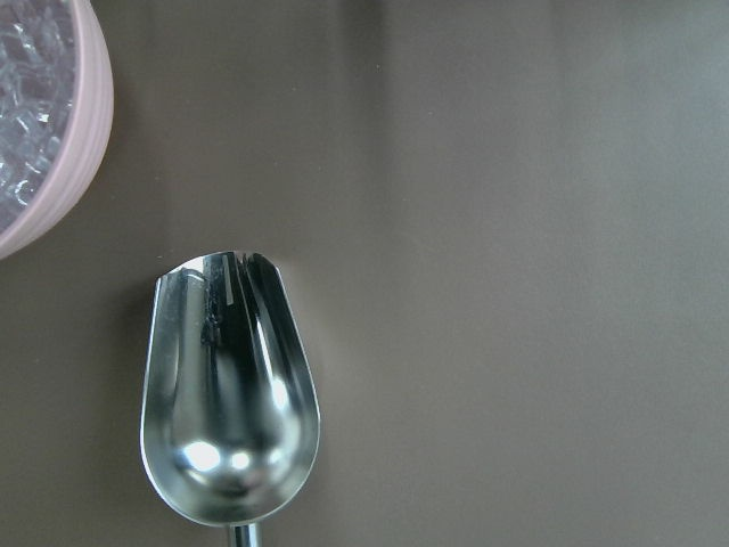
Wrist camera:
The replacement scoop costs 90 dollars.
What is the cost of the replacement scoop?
90 dollars
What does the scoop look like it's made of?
It looks like it is made of shiny metal.
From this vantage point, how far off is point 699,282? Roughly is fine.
315mm.
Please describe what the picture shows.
A shiny scoop is at the lower left over a plain grey-brown surface, with part of a pink container holding clear, ice-like pieces at the upper left.
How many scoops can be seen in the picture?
There is one scoop.
